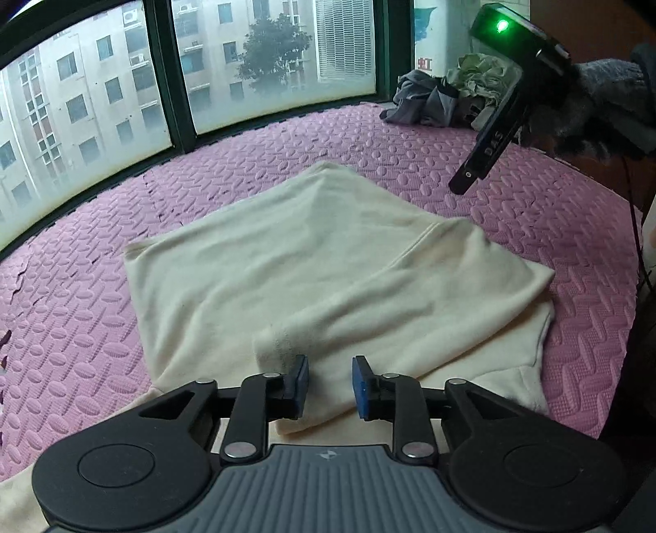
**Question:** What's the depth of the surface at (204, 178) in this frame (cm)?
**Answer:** 42 cm

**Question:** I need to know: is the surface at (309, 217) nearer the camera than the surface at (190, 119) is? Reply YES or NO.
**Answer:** YES

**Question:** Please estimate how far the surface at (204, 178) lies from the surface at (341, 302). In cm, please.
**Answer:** 35 cm

